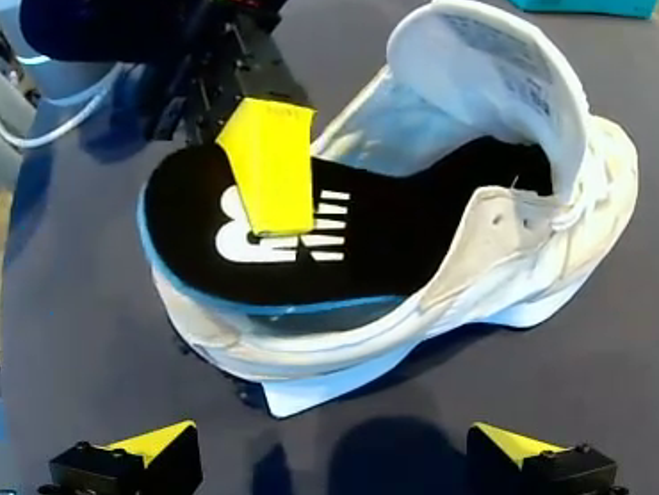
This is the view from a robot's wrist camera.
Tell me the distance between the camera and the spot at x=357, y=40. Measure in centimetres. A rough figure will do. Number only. 33
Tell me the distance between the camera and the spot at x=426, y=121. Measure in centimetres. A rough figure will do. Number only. 14
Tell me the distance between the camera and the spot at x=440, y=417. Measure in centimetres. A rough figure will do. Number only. 18
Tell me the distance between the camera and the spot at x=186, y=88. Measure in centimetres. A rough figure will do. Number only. 14
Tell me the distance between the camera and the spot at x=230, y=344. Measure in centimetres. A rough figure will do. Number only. 12
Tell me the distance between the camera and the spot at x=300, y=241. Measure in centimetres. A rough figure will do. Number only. 11
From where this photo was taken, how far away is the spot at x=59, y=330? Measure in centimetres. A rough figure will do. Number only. 24
